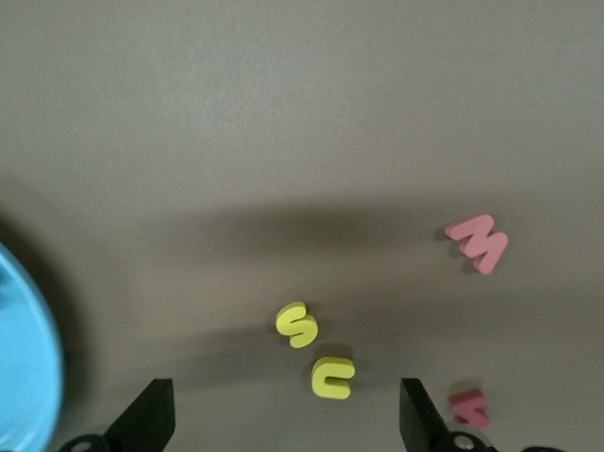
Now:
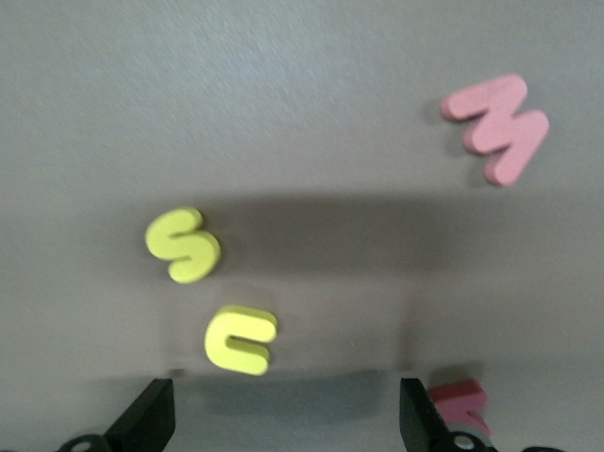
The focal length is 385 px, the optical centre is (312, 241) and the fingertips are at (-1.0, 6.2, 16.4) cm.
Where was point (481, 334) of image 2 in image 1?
[480, 360]
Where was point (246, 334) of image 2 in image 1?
[337, 374]
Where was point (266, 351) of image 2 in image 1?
[349, 384]
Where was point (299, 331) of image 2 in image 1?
[368, 369]
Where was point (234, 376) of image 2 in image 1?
[330, 401]
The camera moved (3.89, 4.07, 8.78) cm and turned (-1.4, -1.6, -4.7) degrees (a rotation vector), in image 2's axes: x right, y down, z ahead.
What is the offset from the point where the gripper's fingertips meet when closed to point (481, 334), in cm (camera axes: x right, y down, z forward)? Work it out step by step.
Match in image 1: (480, 360)
Lens distortion: small
Without the rotation = (480, 360) rotated by (1.4, 1.6, 4.7) degrees = (482, 365)
Shift in y = 365 - 334 = 31 px
Pixels from centre = 365 - 241 = 124 px
Depth = (focal length * move down - pixels from centre * move ahead) / shift = (385 * 4.07 - 124 * 8.78) / 31 = (1566.95 - 1088.72) / 31 = 478.23 / 31 = 15.4 cm
Right of the camera = (x - centre x) * depth / focal length = (481 - 312) * 15.4 / 385 = 6.8 cm
Down from the camera = (y - centre y) * depth / focal length = (334 - 241) * 15.4 / 385 = 3.7 cm
From the fingertips = (right, down, depth) - fingertips = (6.8, 3.7, 15.4) - (-1.0, 6.2, 16.4) = (7.8, -2.5, -1.0) cm
Is that point where the fingertips would close? no
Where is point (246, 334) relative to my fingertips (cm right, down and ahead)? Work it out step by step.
Match in image 1: (337, 374)
Lens distortion: small
Without the rotation = (337, 374) rotated by (1.4, 1.6, 4.7) degrees = (337, 366)
Shift in x = 337 - 246 = 91 px
Pixels from centre = 337 - 312 = 25 px
Depth = (focal length * move right - pixels from centre * move ahead) / shift = (385 * 3.89 - 25 * 8.78) / 91 = (1497.65 - 219.5) / 91 = 1278.15 / 91 = 14.0 cm
Right of the camera = (x - centre x) * depth / focal length = (246 - 312) * 14.0 / 385 = -2.4 cm
Down from the camera = (y - centre y) * depth / focal length = (334 - 241) * 14.0 / 385 = 3.4 cm
From the fingertips = (right, down, depth) - fingertips = (-2.4, 3.4, 14.0) - (-1.0, 6.2, 16.4) = (-1.4, -2.8, -2.4) cm
Is that point where the fingertips would close? no
